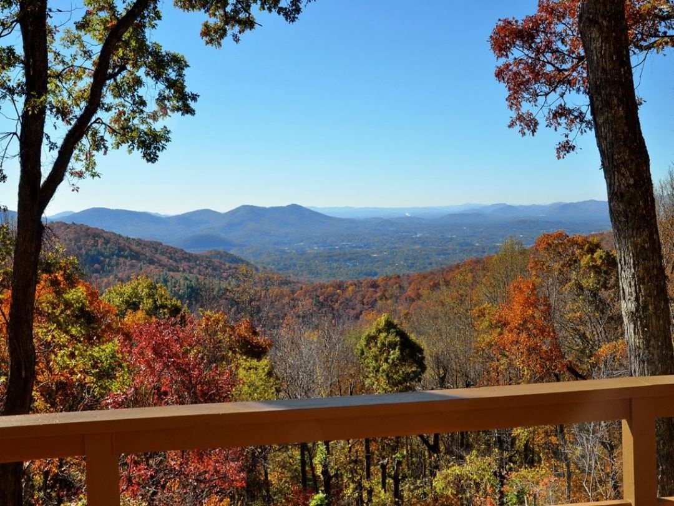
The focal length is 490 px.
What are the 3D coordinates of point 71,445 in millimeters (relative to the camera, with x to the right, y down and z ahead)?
(-599, 433, 1112)

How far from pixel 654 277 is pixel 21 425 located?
2.66 m

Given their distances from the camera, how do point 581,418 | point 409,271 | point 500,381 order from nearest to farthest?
point 581,418 → point 500,381 → point 409,271

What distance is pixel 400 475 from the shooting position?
15.1 metres

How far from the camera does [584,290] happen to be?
17922 mm

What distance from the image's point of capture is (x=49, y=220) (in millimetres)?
5203

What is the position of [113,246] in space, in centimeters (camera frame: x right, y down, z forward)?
(-1408, -41, 3112)

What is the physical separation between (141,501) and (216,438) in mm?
5904

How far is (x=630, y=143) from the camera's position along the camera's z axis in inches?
93.4

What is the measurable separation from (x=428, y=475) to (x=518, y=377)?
22.5 feet

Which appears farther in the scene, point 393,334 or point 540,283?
point 540,283

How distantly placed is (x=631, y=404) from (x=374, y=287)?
4167 centimetres

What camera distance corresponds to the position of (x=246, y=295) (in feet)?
98.9

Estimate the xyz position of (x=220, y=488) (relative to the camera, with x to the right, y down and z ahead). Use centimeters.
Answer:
(-222, 449, 941)

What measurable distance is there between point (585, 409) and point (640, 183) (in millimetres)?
1591

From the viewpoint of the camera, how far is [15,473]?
4215 millimetres

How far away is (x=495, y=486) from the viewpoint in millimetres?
11430

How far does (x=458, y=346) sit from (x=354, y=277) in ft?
151

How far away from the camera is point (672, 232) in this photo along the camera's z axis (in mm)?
12711

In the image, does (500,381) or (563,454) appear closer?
(563,454)

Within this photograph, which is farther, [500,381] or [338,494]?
[500,381]

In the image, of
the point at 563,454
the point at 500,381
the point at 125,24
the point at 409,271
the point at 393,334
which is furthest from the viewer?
the point at 409,271

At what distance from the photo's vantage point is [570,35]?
516cm
